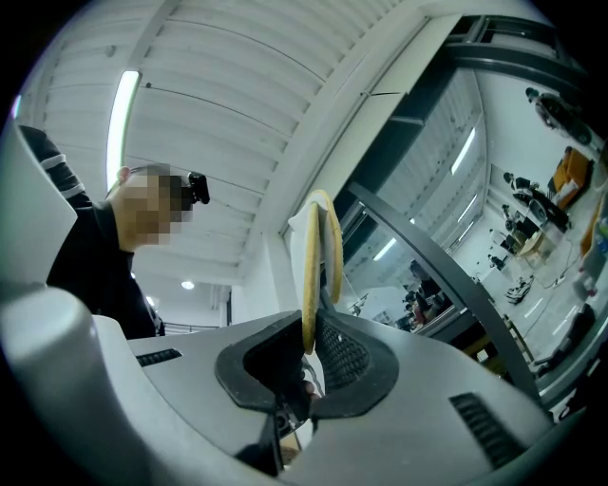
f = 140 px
dist the spot at (322, 148) to the spot at (225, 293)?
(A) 12.12 metres
(B) 6.11 metres
B
dist the spot at (343, 219) to the spot at (242, 205)?
(A) 0.83 metres
(B) 2.80 metres
(C) 1.24 metres
(D) 1.87 metres
C
dist the spot at (218, 277) to the spot at (265, 144)?
(A) 1.86 metres
(B) 2.87 metres
(C) 4.43 metres
(D) 6.83 metres
A
Depth-wise, the spot at (242, 205) or the spot at (235, 250): which comes first?
(A) the spot at (235, 250)
(B) the spot at (242, 205)
B
